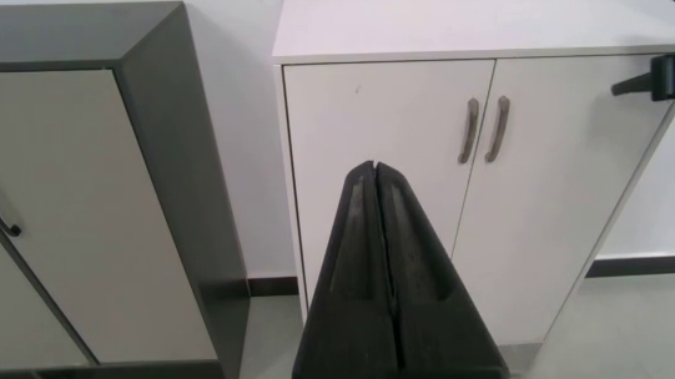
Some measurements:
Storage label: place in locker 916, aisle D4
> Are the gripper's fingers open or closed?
Closed
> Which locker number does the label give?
The label gives locker 916.
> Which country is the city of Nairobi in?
Kenya
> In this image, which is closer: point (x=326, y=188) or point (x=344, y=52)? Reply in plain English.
That would be point (x=344, y=52).
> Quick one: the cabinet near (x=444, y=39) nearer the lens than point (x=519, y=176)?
Yes.
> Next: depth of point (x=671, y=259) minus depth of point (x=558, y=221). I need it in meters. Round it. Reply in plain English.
It's 0.56 m farther away.
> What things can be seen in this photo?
A white cabinet, a grey cabinet, a wall, the floor and a black gripper
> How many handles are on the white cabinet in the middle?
Two
